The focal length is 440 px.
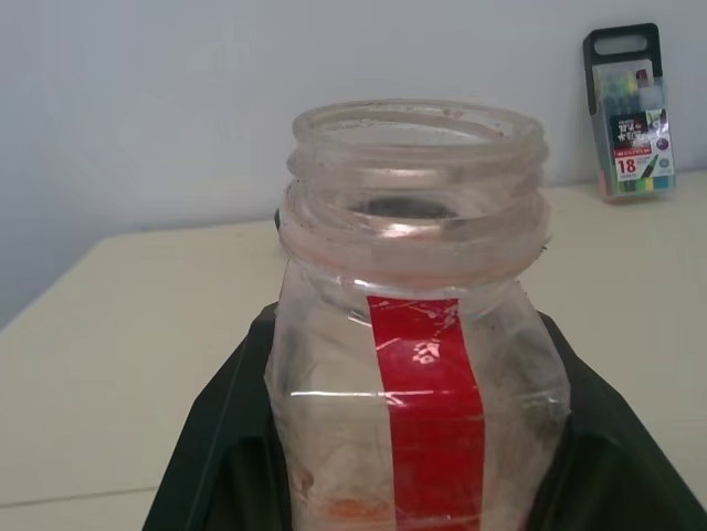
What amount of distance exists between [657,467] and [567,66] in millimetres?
576

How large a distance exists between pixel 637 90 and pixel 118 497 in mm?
611

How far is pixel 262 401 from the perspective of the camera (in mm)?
64

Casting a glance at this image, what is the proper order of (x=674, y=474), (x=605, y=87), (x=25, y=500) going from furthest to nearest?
(x=605, y=87), (x=25, y=500), (x=674, y=474)

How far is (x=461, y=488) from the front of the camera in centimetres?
6.3

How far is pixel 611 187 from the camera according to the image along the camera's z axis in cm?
49.5

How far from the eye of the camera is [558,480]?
64 mm

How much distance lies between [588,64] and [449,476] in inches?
22.78

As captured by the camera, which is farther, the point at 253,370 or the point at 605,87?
the point at 605,87

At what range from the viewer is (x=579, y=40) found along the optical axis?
0.512 meters

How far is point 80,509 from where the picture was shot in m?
0.223

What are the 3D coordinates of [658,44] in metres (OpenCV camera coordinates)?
(0.348, -0.254, 0.495)

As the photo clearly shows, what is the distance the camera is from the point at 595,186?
0.554 meters

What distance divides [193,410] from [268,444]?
0.014 m

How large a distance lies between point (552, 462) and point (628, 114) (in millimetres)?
544

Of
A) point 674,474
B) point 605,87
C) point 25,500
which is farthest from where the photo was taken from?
point 605,87

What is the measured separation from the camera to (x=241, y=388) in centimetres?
6.6

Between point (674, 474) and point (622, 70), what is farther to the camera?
point (622, 70)

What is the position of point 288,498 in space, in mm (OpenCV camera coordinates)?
(-10, 35, 65)

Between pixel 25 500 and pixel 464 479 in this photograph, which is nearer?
pixel 464 479

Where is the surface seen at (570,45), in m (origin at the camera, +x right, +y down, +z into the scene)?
(0.256, -0.262, 0.514)

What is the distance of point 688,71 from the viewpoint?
0.532 m

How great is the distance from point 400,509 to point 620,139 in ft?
1.772
